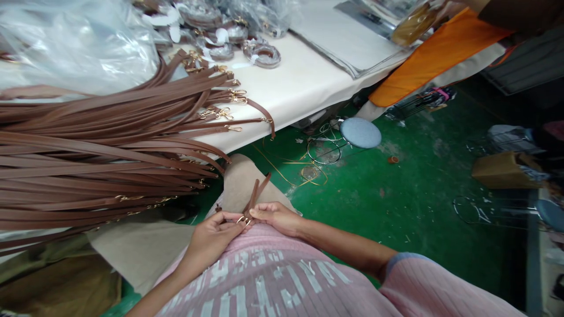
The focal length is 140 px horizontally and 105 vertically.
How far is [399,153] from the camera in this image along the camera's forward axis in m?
1.603

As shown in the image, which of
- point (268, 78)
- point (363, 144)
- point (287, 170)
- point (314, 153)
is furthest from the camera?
point (314, 153)

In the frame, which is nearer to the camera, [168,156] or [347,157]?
[168,156]

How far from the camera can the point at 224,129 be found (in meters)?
0.312

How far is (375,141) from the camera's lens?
0.859 meters

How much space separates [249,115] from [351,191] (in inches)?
49.36

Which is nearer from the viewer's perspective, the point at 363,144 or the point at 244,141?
the point at 244,141

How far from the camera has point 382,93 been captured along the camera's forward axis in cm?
86.7

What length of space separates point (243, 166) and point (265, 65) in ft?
1.431

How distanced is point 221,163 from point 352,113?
173.1 cm

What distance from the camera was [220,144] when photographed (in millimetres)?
360

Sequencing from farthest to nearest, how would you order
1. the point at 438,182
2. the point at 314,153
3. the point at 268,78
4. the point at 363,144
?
the point at 438,182 → the point at 314,153 → the point at 363,144 → the point at 268,78

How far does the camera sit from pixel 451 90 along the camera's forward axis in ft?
4.467

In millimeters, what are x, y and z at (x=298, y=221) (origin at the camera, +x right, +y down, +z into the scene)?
(32, 176, 284)

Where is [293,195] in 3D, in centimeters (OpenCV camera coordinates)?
(7.9, 38.9, 105.6)

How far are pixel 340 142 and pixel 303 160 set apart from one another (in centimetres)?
48.9

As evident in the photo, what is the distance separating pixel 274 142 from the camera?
1150 mm

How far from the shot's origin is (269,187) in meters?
0.467

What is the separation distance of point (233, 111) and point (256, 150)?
795mm

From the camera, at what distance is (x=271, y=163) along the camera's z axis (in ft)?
3.569

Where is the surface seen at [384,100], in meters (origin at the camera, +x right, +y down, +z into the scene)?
(0.648, -0.480, 0.877)

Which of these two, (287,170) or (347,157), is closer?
(287,170)

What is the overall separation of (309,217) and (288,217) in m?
0.870
